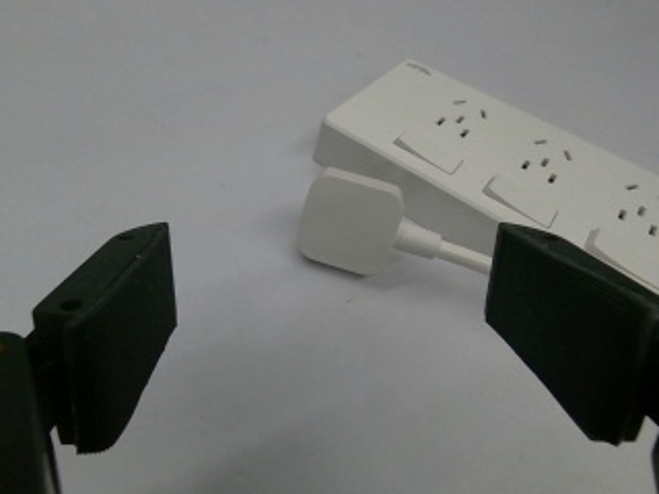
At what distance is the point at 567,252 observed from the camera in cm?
8.9

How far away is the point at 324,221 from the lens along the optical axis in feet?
0.556

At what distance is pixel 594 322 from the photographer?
79 mm

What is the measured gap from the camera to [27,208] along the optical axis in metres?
0.176

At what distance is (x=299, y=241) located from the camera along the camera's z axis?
17.4 centimetres

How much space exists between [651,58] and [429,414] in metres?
0.372

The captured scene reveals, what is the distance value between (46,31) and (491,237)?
275 mm

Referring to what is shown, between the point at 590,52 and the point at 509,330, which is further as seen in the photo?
the point at 590,52

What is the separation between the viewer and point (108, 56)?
0.823 feet

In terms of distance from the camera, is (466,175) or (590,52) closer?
(466,175)

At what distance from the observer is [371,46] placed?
12.11 inches

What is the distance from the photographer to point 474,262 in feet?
0.564

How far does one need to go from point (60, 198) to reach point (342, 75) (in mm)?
178

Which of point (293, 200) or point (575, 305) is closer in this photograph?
point (575, 305)

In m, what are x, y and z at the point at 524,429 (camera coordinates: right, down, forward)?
(0.066, 0.062, 0.156)

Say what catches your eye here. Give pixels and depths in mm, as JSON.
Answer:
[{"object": "plug", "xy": [347, 221], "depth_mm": 169}, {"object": "strip", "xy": [421, 68], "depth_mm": 250}]

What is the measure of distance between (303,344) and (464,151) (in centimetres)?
11.6

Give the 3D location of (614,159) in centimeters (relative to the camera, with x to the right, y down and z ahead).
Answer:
(13.7, -4.2, 22.2)
